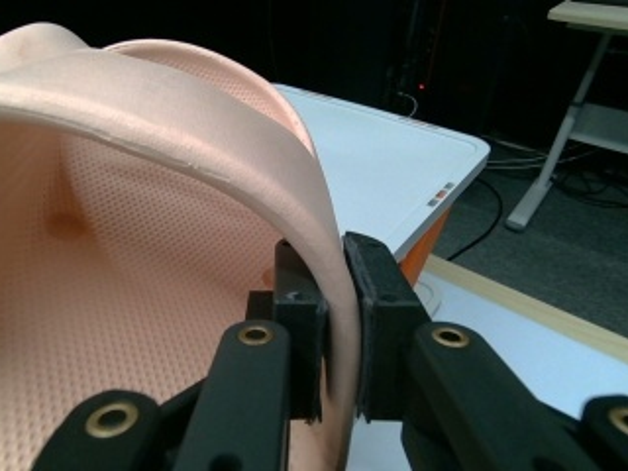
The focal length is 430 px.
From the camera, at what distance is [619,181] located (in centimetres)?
200.0

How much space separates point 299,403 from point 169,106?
6.1 cm

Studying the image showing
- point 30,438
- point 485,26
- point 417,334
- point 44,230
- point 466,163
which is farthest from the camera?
point 485,26

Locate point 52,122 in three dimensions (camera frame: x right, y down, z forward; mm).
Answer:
(-44, -19, 68)

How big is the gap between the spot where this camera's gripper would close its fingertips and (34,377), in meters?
0.090

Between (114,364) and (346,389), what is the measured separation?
0.087m

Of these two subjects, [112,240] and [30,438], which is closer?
[30,438]

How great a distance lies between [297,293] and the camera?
0.081 metres

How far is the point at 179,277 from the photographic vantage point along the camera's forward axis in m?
0.167

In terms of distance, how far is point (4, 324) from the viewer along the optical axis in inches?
5.10

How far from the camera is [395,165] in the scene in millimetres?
319

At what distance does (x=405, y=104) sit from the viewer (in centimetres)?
193.7

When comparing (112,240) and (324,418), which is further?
(112,240)

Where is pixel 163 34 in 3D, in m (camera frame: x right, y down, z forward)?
(-0.472, -0.632, 1.301)

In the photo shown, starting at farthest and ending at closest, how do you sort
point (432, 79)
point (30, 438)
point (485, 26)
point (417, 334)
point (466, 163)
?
1. point (432, 79)
2. point (485, 26)
3. point (466, 163)
4. point (30, 438)
5. point (417, 334)

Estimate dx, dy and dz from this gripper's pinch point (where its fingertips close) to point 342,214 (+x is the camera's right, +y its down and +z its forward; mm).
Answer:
(16, -21, 154)

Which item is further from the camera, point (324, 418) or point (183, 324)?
point (183, 324)

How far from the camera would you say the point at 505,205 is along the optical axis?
182.5cm

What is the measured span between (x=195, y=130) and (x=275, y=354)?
1.62 inches

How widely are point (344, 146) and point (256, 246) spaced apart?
7.87 inches

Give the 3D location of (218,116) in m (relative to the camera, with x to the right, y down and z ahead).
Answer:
(-0.019, -0.024, 0.084)

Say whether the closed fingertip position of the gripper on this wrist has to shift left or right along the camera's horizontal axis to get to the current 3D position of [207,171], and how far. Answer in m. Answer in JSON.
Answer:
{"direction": "left", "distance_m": 0.019}

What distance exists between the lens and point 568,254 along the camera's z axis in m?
1.588

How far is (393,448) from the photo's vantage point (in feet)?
1.075

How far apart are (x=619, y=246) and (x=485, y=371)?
191.0cm

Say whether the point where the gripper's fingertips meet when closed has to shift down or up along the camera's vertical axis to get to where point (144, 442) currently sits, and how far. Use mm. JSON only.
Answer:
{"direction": "down", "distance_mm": 17}

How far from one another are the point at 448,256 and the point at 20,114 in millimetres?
1581
